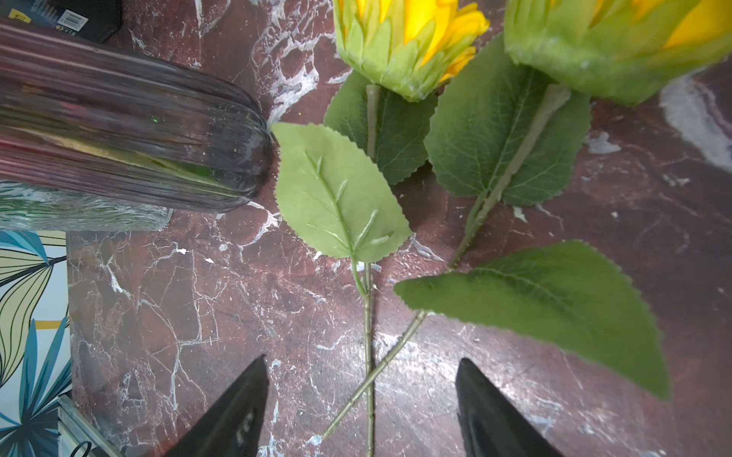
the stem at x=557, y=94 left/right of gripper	Right.
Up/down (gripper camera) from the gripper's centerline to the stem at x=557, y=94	Up.
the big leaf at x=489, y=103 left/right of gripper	Right.
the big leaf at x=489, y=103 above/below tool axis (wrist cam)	8 centimetres up.
